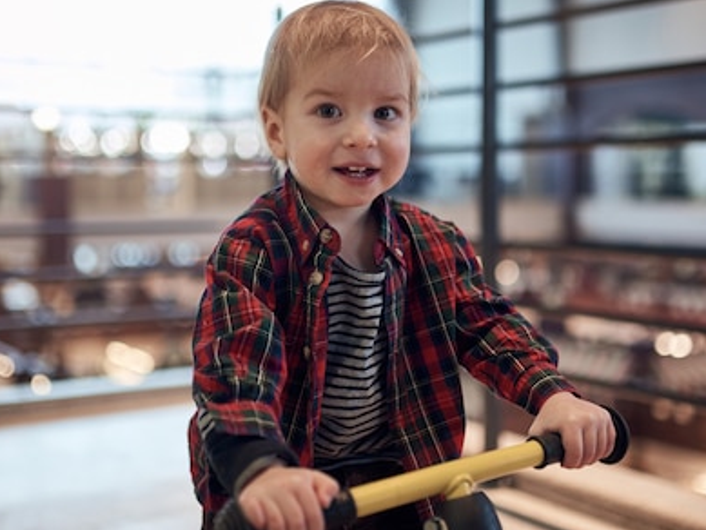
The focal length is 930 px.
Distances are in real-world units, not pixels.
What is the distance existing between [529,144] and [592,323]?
30.5ft

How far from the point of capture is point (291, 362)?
1.03 metres

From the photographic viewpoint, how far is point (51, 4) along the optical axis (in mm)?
3596

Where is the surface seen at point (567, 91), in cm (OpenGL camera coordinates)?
(302, 244, -1294)

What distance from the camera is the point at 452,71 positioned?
515 inches

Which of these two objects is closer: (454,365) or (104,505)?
(454,365)

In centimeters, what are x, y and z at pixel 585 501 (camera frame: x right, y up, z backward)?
(47, -48, -188)

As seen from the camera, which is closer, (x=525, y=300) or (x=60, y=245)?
(x=525, y=300)

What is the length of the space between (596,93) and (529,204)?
72.1 inches

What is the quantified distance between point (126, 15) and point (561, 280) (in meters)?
8.71

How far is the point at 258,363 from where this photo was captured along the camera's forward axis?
0.94 meters

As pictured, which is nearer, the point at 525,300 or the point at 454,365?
the point at 454,365

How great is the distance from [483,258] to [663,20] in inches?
417

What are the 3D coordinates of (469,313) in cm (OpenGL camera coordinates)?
(14, -6, -113)

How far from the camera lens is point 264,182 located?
3.72m

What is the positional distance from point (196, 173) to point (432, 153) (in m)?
10.3

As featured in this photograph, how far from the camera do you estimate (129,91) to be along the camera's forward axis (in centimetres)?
347

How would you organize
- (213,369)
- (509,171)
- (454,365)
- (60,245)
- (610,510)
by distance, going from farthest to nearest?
1. (509,171)
2. (60,245)
3. (610,510)
4. (454,365)
5. (213,369)

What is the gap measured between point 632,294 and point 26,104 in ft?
29.2

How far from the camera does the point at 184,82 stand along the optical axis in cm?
346

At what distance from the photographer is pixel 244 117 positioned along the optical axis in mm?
3462

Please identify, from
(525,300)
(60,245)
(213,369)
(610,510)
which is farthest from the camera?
(60,245)

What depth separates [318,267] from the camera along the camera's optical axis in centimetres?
102
